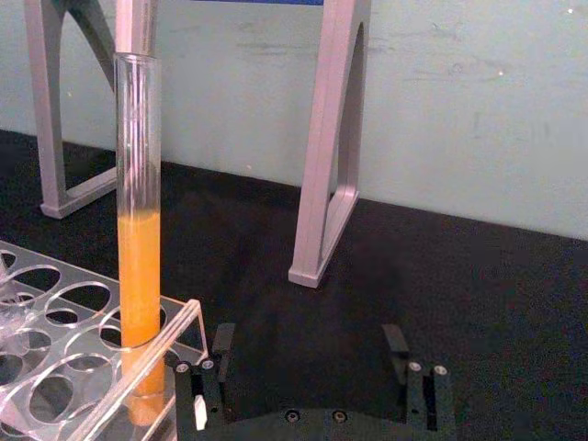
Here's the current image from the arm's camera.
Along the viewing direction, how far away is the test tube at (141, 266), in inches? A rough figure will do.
Roughly 6in.
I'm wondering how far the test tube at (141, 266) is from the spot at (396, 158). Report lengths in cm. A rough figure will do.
Estimated: 32cm.
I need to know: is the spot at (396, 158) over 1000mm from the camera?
No.
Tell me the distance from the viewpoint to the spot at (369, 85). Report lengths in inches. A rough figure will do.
It's 15in away.
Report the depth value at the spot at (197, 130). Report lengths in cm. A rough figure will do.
48cm from the camera.
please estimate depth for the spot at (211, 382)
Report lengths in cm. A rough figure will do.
Its depth is about 13cm.
